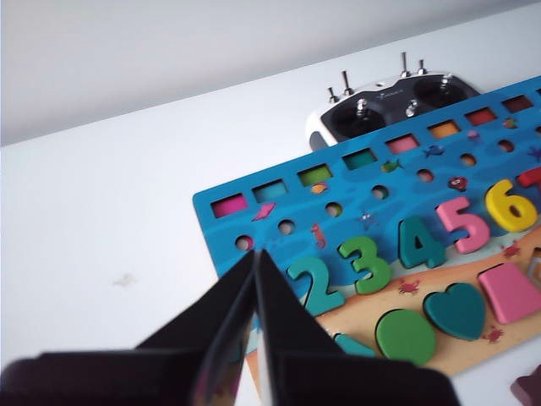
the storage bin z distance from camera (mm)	can't see any storage bin
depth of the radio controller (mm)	404
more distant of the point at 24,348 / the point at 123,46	point at 123,46
